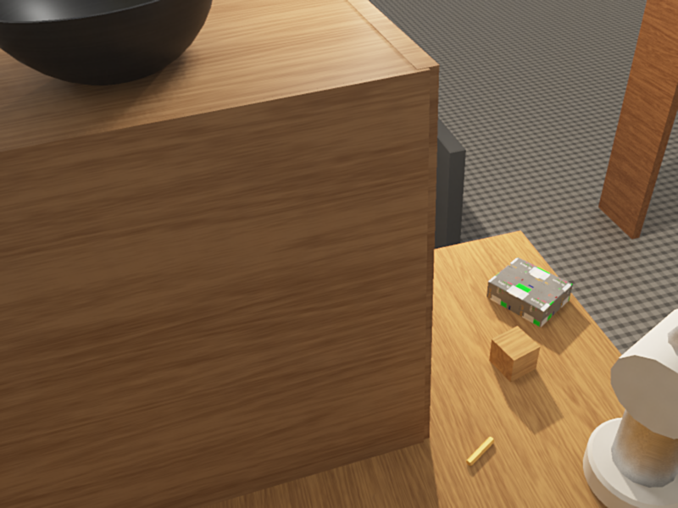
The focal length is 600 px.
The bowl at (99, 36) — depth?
I'd estimate 0.377 m.
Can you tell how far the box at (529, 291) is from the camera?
The camera is 0.836 m from the box at (529, 291).
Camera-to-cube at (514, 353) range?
Looks like 0.740 m.
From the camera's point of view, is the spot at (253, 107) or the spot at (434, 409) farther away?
That's the spot at (434, 409).
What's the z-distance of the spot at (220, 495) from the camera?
The camera is 0.658 m from the spot at (220, 495).
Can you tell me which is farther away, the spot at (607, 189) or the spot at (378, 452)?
The spot at (607, 189).
